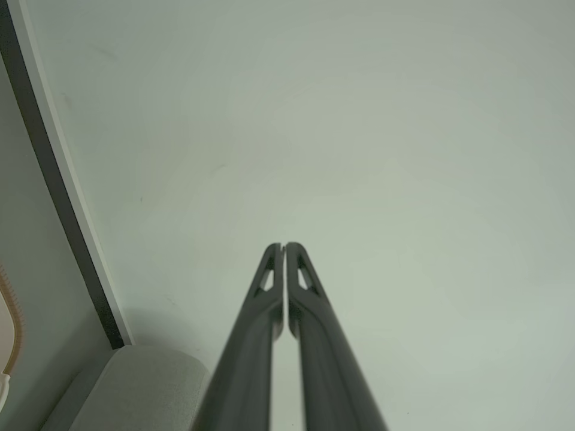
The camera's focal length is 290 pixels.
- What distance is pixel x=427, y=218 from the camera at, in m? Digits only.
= 0.66
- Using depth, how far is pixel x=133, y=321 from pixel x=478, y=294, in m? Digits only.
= 0.93
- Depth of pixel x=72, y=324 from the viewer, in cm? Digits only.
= 67
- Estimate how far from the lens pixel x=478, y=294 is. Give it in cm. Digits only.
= 75
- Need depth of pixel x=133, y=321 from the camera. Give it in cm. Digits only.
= 79
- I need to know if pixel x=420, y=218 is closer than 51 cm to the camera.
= No
